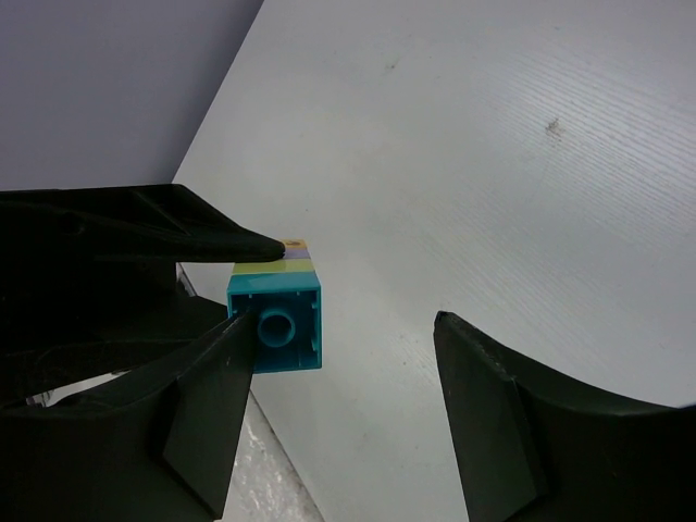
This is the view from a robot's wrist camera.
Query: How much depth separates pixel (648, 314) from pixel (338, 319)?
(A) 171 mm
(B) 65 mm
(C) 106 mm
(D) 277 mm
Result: (A) 171 mm
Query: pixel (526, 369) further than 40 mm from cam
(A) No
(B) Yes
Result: (B) Yes
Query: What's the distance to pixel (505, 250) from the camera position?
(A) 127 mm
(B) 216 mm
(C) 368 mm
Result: (C) 368 mm
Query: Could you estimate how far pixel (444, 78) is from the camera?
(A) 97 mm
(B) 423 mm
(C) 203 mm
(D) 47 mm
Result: (B) 423 mm
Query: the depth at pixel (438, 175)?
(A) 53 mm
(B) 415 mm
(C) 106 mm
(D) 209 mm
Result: (B) 415 mm
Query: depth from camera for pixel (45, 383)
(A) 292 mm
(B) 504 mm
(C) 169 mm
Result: (C) 169 mm
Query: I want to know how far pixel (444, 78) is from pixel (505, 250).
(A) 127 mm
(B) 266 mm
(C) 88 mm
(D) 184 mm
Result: (D) 184 mm
